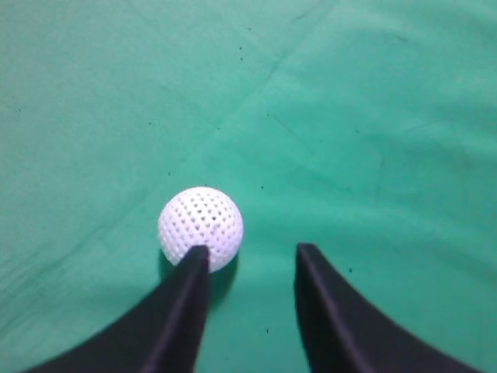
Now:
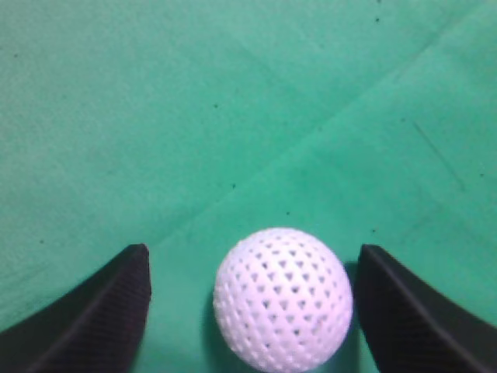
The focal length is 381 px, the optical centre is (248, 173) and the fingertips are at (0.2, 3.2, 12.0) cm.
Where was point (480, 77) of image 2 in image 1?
[311, 83]
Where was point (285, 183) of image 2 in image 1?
[201, 166]
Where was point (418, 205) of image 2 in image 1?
[286, 167]
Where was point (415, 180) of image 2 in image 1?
[282, 151]
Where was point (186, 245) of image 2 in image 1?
[142, 215]
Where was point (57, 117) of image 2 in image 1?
[48, 145]
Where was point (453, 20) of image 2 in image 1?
[288, 53]
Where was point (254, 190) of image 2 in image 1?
[182, 174]
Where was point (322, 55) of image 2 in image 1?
[213, 84]
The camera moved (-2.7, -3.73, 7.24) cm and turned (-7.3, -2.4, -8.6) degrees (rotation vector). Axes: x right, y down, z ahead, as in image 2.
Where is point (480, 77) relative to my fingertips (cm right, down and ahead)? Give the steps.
Same point in image 1: (311, 83)
Lens distortion: small
With the camera's turn undone = (311, 83) rotated by (7.3, 2.4, 8.6) degrees = (347, 41)
Parallax in x = 347 - 480 = -133 px
Pixels from centre = 347 - 248 = 99 px
Depth = (focal length * move right - pixels from centre * move ahead) / parallax = (381 * (-2.7) - 99 * 7.24) / (-133) = (-1028.7 - 716.76) / (-133) = -1745.46 / (-133) = 13.1 cm
Right of the camera = (x - centre x) * depth / focal length = (480 - 248) * 13.1 / 381 = 8.0 cm
Down from the camera = (y - centre y) * depth / focal length = (77 - 173) * 13.1 / 381 = -3.3 cm
From the fingertips = (right, down, depth) - fingertips = (8.0, -3.3, 13.1) - (0.2, 3.2, 12.0) = (7.8, -6.5, 1.1) cm
Would closing now pinch that exact spot? no
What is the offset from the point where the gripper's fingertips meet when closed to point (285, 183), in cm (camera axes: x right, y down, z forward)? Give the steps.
Same point in image 1: (201, 166)
Lens distortion: small
With the camera's turn undone = (201, 166) rotated by (7.3, 2.4, 8.6) degrees = (222, 112)
Parallax in y = 112 - 183 = -71 px
Pixels from centre = 112 - 173 = -61 px
Depth = (focal length * move down - pixels from centre * move ahead) / parallax = (381 * (-3.73) - (-61) * 7.24) / (-71) = (-1421.13 - (-441.64)) / (-71) = -979.49 / (-71) = 13.8 cm
Right of the camera = (x - centre x) * depth / focal length = (285 - 248) * 13.8 / 381 = 1.3 cm
Down from the camera = (y - centre y) * depth / focal length = (183 - 173) * 13.8 / 381 = 0.4 cm
From the fingertips = (right, down, depth) - fingertips = (1.3, 0.4, 13.8) - (0.2, 3.2, 12.0) = (1.1, -2.8, 1.8) cm
Would closing now pinch that exact spot? no
